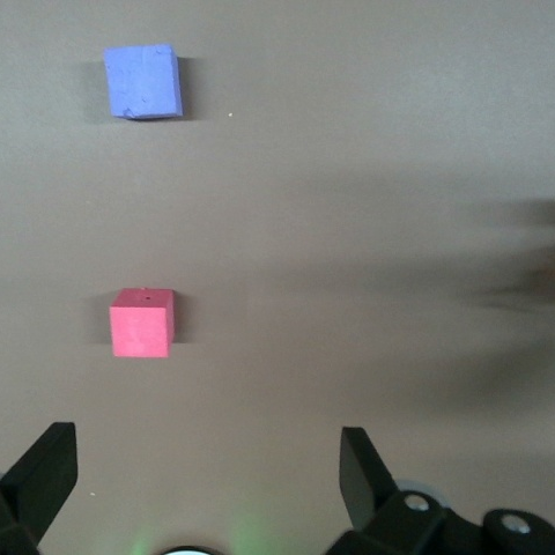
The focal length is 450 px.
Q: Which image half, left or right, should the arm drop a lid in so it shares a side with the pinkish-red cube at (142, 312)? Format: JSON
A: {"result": "left"}
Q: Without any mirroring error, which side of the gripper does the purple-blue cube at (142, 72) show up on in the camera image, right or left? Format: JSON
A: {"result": "left"}
